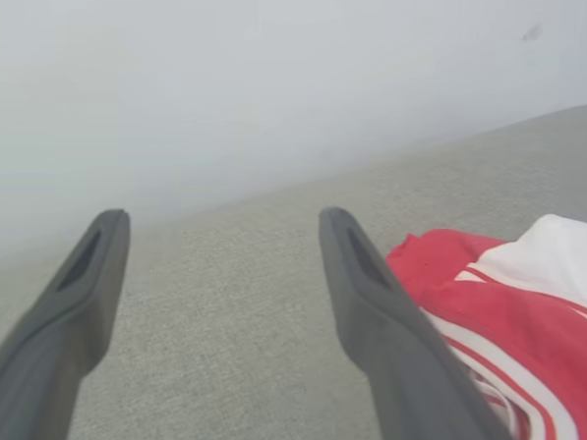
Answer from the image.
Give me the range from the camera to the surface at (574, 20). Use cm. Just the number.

76.7

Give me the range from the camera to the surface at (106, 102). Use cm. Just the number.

49.2

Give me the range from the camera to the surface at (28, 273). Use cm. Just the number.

36.6

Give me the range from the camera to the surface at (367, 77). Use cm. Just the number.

64.0

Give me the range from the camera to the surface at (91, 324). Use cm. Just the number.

7.9

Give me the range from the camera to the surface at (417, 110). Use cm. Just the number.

71.6

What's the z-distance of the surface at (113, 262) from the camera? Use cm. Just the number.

8.9

